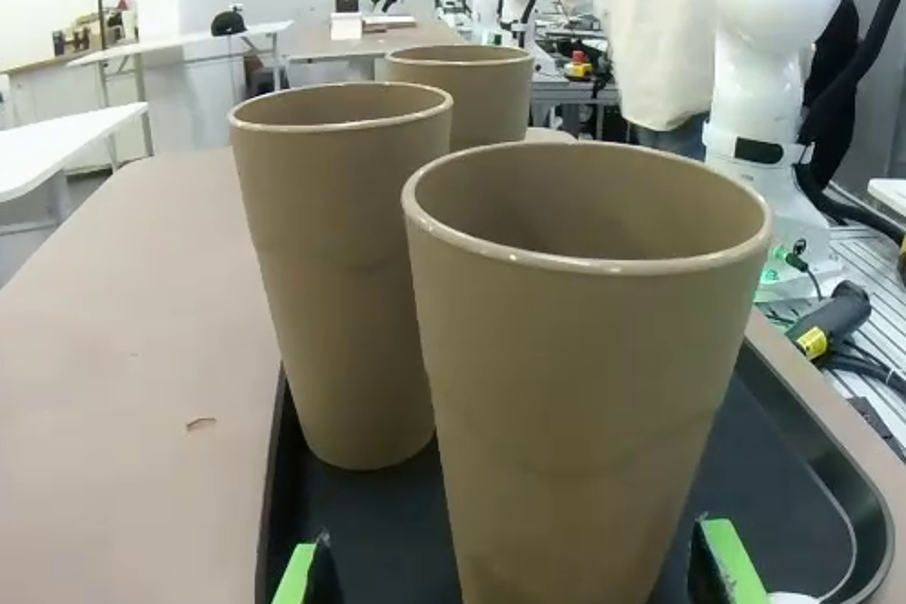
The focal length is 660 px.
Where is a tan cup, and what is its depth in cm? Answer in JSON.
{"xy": [328, 155], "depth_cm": 20.5}
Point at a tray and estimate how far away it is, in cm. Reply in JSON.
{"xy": [772, 473], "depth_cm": 29.3}
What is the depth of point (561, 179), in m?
0.191
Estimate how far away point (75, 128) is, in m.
1.046
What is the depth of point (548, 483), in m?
0.148
